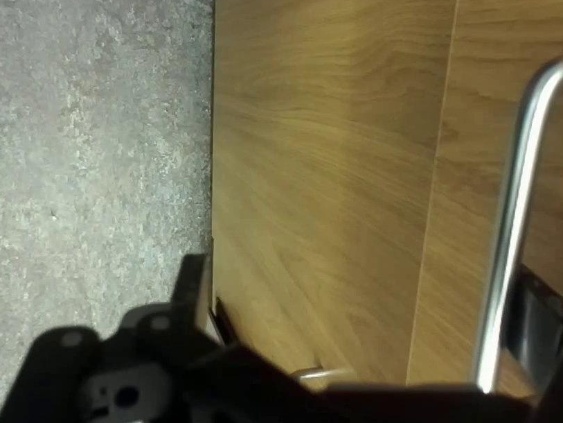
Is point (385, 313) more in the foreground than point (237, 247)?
yes
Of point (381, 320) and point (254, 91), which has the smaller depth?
point (381, 320)
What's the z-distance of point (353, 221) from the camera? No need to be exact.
0.35 metres
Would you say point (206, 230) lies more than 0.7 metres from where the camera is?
yes
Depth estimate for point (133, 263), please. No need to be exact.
0.89 metres
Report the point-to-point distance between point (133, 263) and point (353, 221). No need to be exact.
0.64 metres
